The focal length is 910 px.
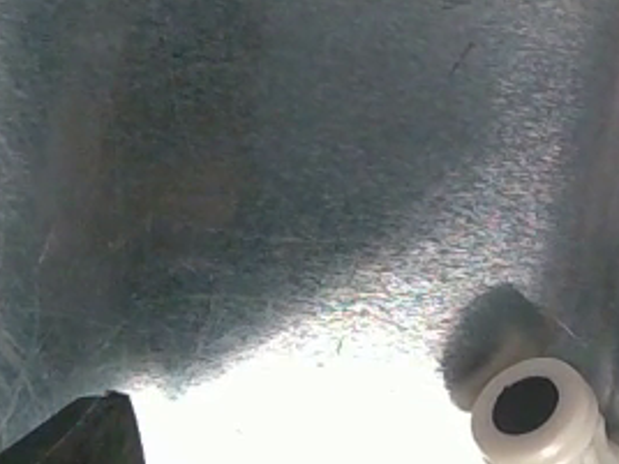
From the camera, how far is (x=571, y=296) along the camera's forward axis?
13.7cm

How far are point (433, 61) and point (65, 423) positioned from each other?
69mm

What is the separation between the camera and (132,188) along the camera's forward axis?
12.4cm

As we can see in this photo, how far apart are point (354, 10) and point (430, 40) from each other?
1.2 centimetres

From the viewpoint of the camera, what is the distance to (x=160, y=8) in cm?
12.0

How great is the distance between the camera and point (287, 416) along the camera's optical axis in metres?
0.13

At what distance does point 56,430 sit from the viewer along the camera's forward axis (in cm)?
8.7

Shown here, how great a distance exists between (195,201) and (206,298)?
0.044 feet

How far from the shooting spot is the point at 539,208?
0.13m

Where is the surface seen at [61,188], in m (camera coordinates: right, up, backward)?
(-0.032, 0.006, -0.122)

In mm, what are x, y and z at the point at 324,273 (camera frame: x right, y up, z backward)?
(2, -6, -130)

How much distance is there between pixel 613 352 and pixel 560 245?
0.02m

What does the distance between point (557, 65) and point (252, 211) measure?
1.95 inches

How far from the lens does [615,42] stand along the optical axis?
0.429 feet

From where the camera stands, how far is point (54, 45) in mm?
119

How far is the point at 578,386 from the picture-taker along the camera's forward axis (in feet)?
0.41

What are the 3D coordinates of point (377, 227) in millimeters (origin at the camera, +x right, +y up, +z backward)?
(10, 1, -130)

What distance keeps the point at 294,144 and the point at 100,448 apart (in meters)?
0.05
